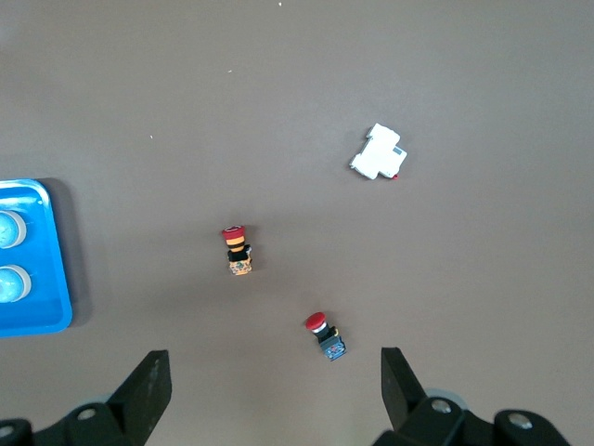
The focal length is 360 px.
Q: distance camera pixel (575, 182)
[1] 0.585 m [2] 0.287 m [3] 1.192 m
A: 1
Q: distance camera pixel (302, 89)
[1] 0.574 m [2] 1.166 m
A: 1
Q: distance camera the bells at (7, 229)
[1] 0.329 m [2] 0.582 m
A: 2
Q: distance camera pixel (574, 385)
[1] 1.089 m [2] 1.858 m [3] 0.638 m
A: 3
